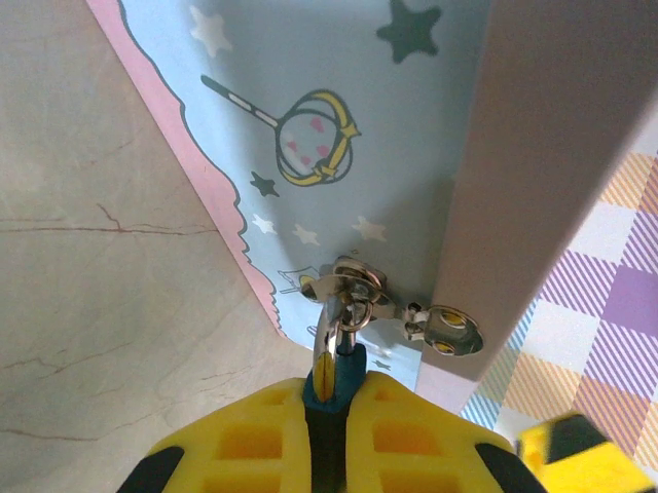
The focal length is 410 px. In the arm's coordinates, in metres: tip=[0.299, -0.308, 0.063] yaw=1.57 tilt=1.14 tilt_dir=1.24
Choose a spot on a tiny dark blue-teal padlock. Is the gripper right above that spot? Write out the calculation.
Tiny dark blue-teal padlock: pixel (327, 403)
Where the gripper would land: (179, 333)
Offset right in the picture: about -0.007 m, ignoring height (the point only appears right of the landing spot because of the viewpoint)
Offset up in the picture: about 0.015 m, ignoring height (the point only appears below the landing spot because of the viewpoint)
Picture right, in the arm's axes = (cos(yaw), sin(yaw)) = (cos(1.57), sin(1.57)) = (0.001, 1.000)
Picture up, in the arm's axes = (-sin(yaw), cos(yaw)) = (-1.000, 0.001)
Move = offset right * picture right + offset up * picture up = -0.007 * (0.001, 1.000) + 0.015 * (-1.000, 0.001) = (-0.015, -0.007) m
New position = tip + move = (0.299, -0.308) + (-0.015, -0.007) = (0.284, -0.315) m
Length of the move = sqrt((-0.015)^2 + (-0.007)^2) = 0.017 m
Lined up (within 0.02 m)? 0.017 < 0.02, so yes
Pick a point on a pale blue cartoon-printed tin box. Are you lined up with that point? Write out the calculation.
Pale blue cartoon-printed tin box: pixel (339, 92)
Where the gripper would land: (179, 333)
Offset right in the picture: about 0.008 m
Offset up in the picture: about 0.068 m
Picture right, in the arm's axes = (cos(yaw), sin(yaw)) = (cos(1.57), sin(1.57)) = (0.001, 1.000)
Picture up, in the arm's axes = (-sin(yaw), cos(yaw)) = (-1.000, 0.001)
Move = offset right * picture right + offset up * picture up = 0.008 * (0.001, 1.000) + 0.068 * (-1.000, 0.001) = (-0.068, 0.008) m
New position = tip + move = (0.299, -0.308) + (-0.068, 0.008) = (0.231, -0.300) m
Length of the move = sqrt((-0.068)^2 + 0.008^2) = 0.068 m
Lined up (within 0.02 m)? 0.068 >= 0.02, so no
